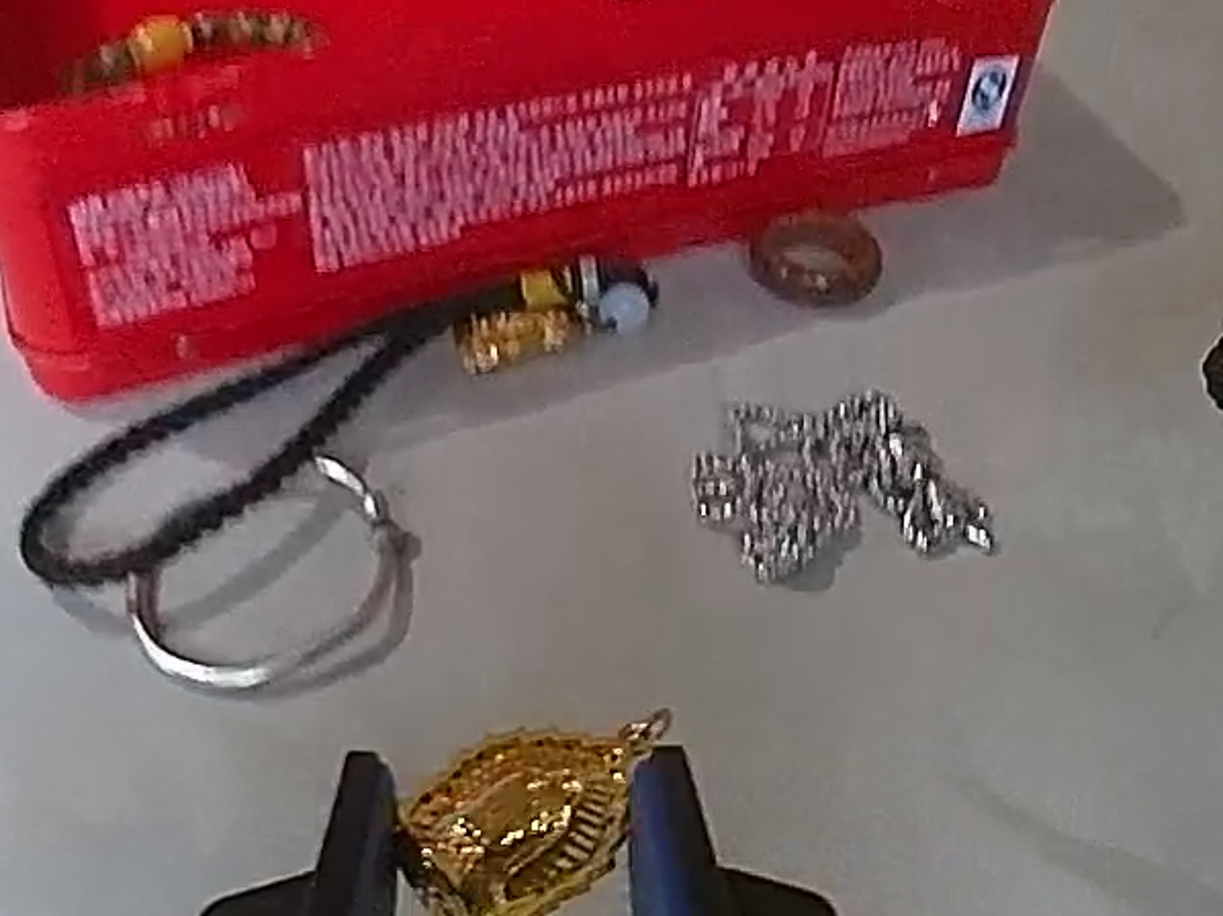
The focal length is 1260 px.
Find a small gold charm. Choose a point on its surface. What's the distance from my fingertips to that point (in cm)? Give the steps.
Where the fingertips would meet: at (508, 791), depth ≈ 13.1 cm
Small gold charm: at (516, 829), depth ≈ 11.6 cm
Ahead = object depth - fingertip depth = 11.6 - 13.1 = -1.5 cm
Right of the fingertips ≈ 0.1 cm
Down from the fingertips ≈ 0.0 cm
Straight-line distance = sqrt(ahead^2 + right^2 + down^2) = sqrt((-1.5)^2 + 0.1^2 + 0.0^2) = 1.5 cm
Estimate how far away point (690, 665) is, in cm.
20.3
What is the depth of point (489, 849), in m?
0.115
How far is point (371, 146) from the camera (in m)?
0.223
